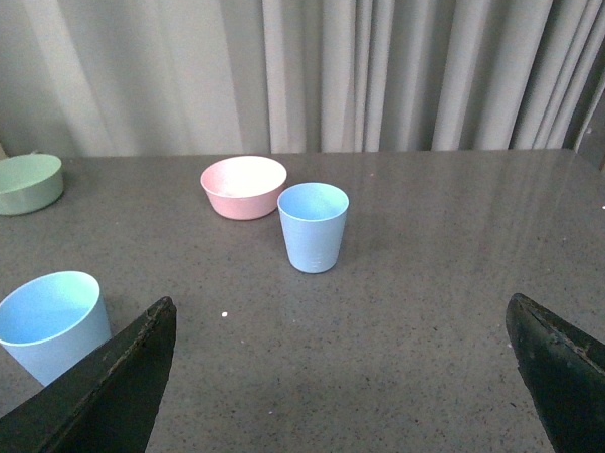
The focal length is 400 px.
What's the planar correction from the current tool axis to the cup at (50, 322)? You'd move 23.3 centimeters left and 18.5 centimeters down.
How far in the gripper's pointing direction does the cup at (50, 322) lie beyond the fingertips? Roughly 17.8 centimeters.
